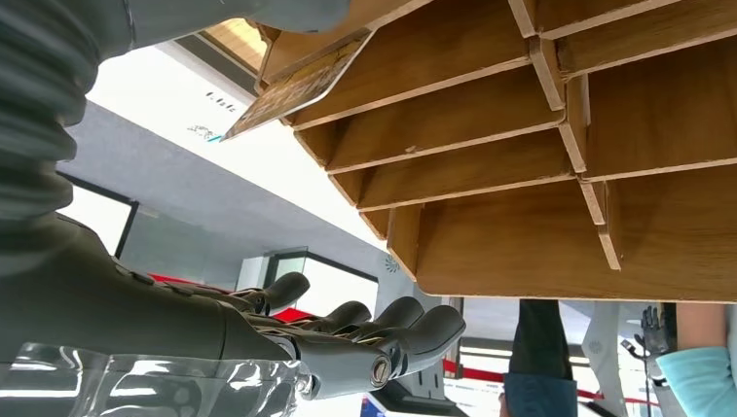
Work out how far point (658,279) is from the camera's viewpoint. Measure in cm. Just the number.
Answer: 15.9
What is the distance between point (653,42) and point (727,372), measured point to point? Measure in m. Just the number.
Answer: 0.826
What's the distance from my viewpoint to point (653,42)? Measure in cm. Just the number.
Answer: 11.4
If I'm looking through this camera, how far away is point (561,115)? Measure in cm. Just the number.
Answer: 12.9
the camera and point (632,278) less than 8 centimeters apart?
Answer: No.
